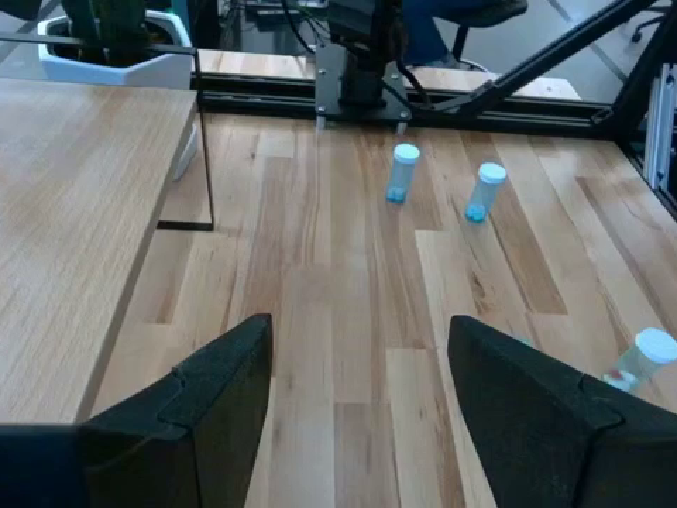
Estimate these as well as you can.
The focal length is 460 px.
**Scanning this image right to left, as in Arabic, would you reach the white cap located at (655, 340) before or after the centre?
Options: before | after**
before

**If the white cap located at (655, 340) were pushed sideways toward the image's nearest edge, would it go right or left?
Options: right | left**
right

